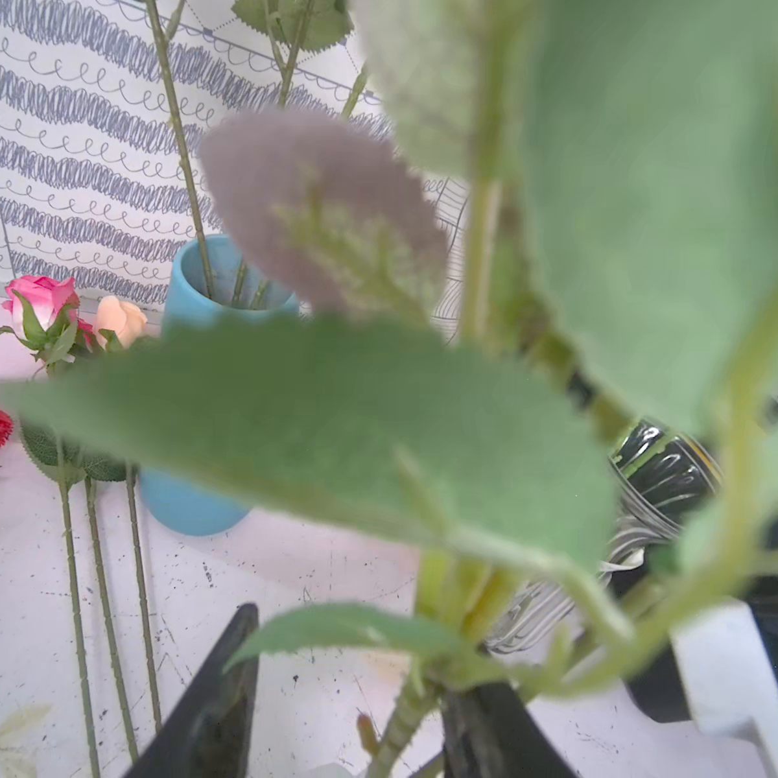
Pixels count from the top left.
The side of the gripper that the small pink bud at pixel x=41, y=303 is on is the left.
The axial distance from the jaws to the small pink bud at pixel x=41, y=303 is 274 mm.
